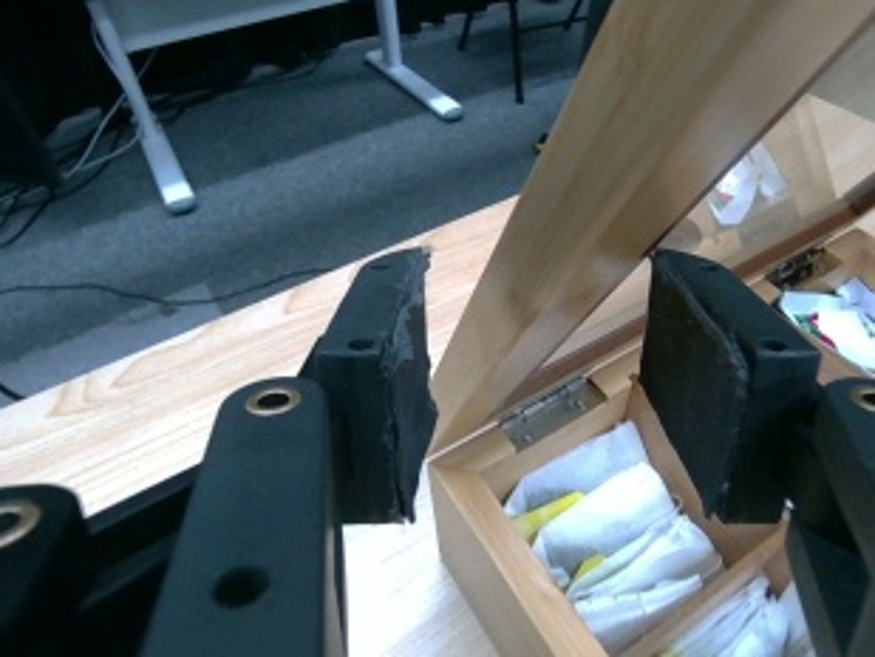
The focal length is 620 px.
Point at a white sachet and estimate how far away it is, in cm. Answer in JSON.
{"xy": [627, 505], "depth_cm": 21.6}
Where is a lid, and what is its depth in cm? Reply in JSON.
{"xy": [715, 49], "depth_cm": 5.5}
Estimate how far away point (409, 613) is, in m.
0.237
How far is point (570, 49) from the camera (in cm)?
212.2
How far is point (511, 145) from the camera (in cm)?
169.9
